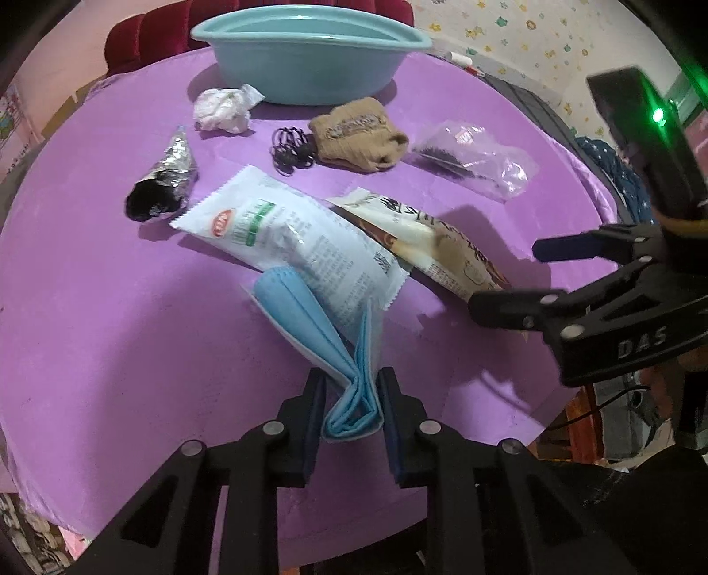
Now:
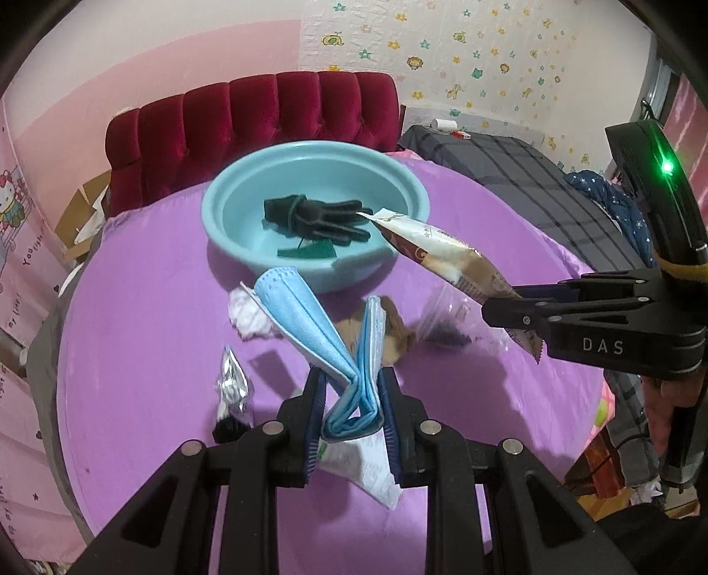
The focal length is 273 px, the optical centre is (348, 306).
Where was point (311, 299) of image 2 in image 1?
moved
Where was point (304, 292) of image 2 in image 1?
moved
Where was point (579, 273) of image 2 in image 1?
[588, 180]
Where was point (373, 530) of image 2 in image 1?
hidden
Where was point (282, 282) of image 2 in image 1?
moved
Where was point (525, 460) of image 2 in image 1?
on the gripper
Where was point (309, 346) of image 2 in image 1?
moved
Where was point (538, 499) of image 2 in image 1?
on the gripper
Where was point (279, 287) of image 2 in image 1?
moved
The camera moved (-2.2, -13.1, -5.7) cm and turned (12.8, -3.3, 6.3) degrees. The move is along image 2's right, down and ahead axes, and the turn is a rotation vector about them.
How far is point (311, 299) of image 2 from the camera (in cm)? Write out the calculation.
Match in image 1: it moved, so can't triangulate
Estimated depth ~ 12.7 cm
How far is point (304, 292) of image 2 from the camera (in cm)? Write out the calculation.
Match in image 1: it moved, so can't triangulate
Estimated depth ~ 12.8 cm
